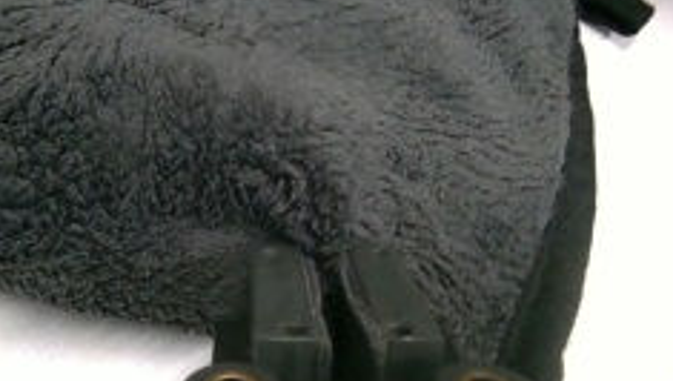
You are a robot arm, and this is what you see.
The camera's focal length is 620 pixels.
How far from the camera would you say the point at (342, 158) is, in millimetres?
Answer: 113mm
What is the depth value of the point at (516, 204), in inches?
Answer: 5.4in
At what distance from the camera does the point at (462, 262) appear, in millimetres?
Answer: 121mm
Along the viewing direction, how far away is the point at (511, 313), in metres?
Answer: 0.123m
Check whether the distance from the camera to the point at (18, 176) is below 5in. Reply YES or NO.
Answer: YES
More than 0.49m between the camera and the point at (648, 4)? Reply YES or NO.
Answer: NO
